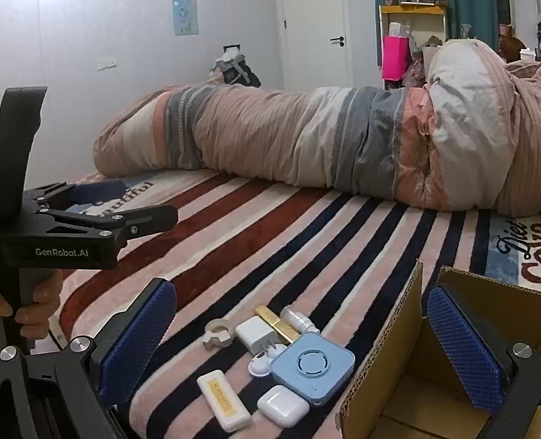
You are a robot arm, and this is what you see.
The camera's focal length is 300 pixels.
Query: does the spot at pixel (368, 203) exceed 96 centimetres in distance from the camera
(Y/N)
Result: N
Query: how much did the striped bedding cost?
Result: can't tell from the photo
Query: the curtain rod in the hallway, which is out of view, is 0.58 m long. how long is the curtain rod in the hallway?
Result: 0.58 m
Query: From where the camera sits, does the open cardboard box at (402, 400) lie nearer than the spot at pixel (359, 14)? (Y/N)
Result: Y
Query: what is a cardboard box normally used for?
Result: it's normally used for storing or shipping things.
Query: what is distance of the pale blue square speaker at (312, 366) to the camera
Measure in cm. A rough figure will do. Don't use digits.
Result: Thirty-two centimetres
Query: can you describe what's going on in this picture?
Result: a handheld gripper is reaching over a bed with a striped cover, where a handful of small items are spread out next to an open cardboard box. a second gripper held by a hand shows on the left. behind them there's a rolled-up striped duvet, a white door and some shelves.
